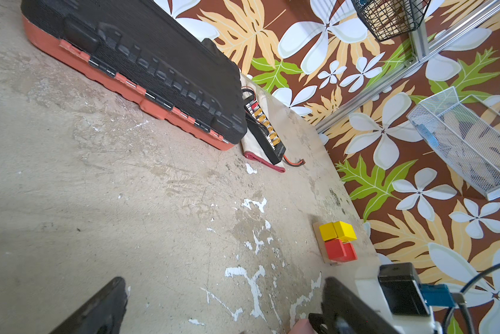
Query: Would moving the yellow block at pixel (343, 228) left or right bring it to the horizontal centre of the image?
Result: left
Query: Along the horizontal axis, is the red block at pixel (341, 252) left of the end effector?
Result: no
Query: gripper goes 13 centimeters forward, fingertips past the red block at pixel (341, 252)?
Result: no
